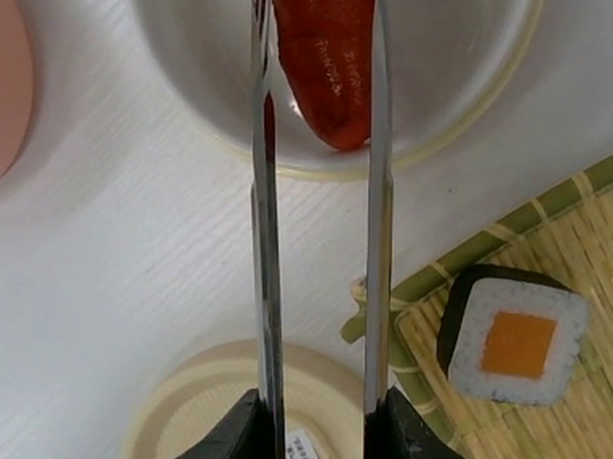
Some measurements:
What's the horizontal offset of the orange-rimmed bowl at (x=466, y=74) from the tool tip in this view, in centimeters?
right 4.4 centimeters
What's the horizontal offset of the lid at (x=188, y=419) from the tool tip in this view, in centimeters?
left 5.6 centimeters
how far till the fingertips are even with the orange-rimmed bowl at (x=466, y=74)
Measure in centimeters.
around 10.6 centimeters
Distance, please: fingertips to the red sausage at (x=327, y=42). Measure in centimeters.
around 8.5 centimeters
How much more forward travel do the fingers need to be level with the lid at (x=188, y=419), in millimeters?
around 49 millimeters
